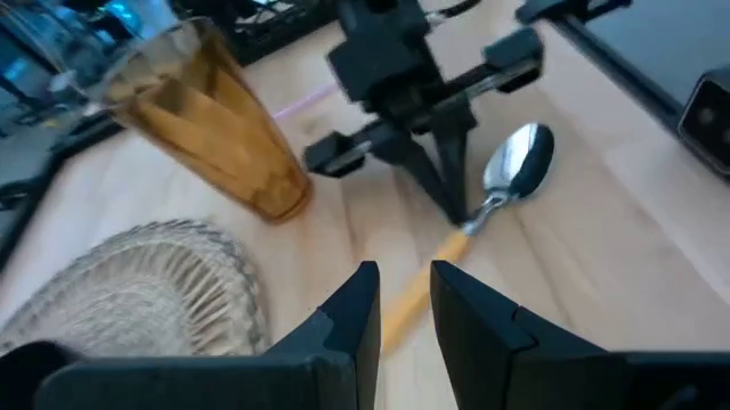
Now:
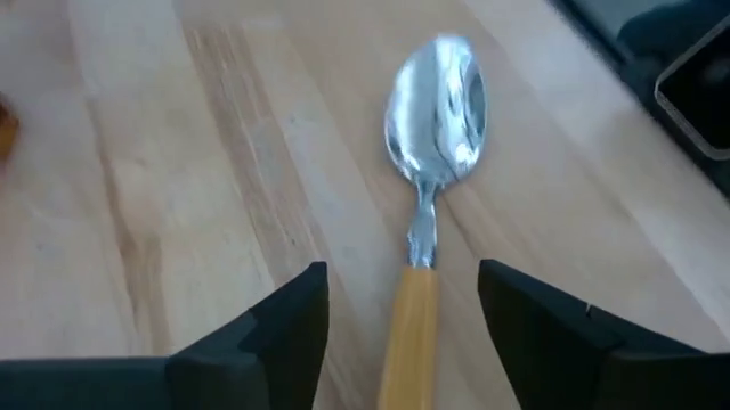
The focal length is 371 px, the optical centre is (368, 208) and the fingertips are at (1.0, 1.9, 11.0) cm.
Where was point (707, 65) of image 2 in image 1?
[701, 111]
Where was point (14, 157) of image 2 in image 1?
[311, 199]
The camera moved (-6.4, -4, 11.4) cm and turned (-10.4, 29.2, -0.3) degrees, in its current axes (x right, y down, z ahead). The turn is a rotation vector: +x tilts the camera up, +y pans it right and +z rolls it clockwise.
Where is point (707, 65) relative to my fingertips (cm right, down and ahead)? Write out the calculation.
Match in image 1: (701, 111)
Lens distortion: small
With the camera's turn undone = (701, 111) rotated by (10.4, -29.2, 0.3) degrees = (461, 69)
Shift in x = 461 − 707 = -246 px
Pixels from centre = 461 − 368 = 93 px
Depth = (focal length × move right − pixels from centre × move ahead) / shift = (371 × (-6.4) − 93 × 11.4) / (-246) = (-2374.4 − 1060.2) / (-246) = -3434.6 / (-246) = 14.0 cm
Right of the camera ≈ 13.0 cm
Down from the camera ≈ -5.5 cm
Offset = (right, down, depth) − fingertips = (13.0, -5.5, 14.0) − (1.0, 1.9, 11.0) = (12.0, -7.4, 3.0) cm
Between the fingers? no
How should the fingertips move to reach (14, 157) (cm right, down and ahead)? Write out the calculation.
Match in image 1: (311, 199)
Lens distortion: too large to triangulate
Estimated depth ≈ 14.3 cm
Right of the camera ≈ -13.8 cm
Down from the camera ≈ -2.0 cm
Offset = (right, down, depth) − fingertips = (-13.8, -2.0, 14.3) − (1.0, 1.9, 11.0) = (-14.8, -3.9, 3.3) cm
Between the fingers? no
